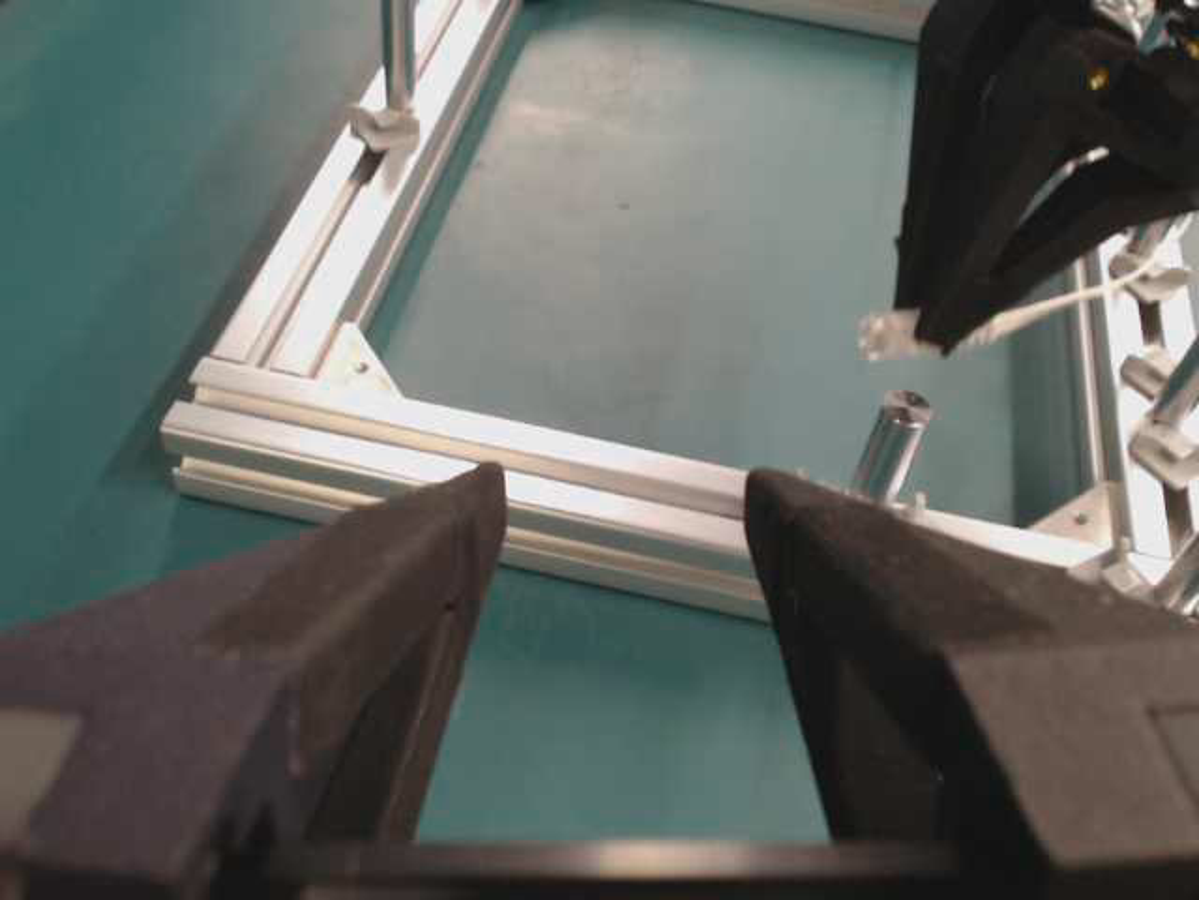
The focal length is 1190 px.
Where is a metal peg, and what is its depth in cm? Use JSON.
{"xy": [905, 413], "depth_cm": 29.3}
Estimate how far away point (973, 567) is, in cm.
9.9
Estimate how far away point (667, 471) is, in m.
0.346
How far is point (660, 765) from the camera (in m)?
0.315
